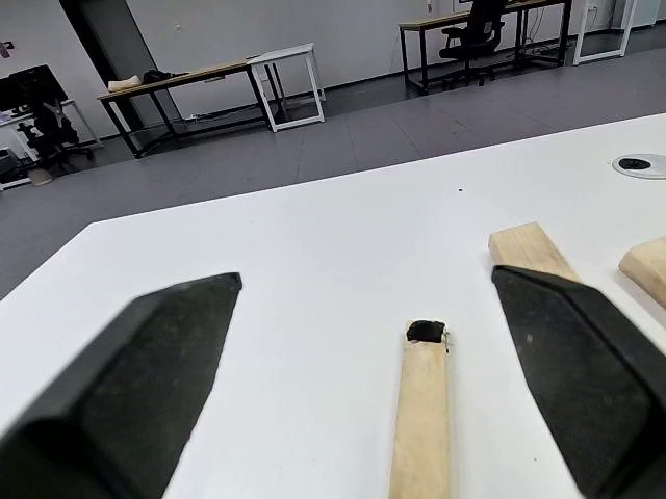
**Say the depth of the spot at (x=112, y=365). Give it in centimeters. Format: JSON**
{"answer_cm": 5.4}

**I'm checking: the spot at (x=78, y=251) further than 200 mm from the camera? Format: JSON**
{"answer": true}

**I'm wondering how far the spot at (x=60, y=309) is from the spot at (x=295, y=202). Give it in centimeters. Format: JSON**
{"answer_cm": 30.5}

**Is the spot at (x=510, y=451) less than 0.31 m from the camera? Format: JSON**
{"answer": true}

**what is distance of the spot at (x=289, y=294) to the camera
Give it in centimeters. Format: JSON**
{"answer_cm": 29.7}

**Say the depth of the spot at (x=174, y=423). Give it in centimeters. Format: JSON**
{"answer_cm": 6.5}

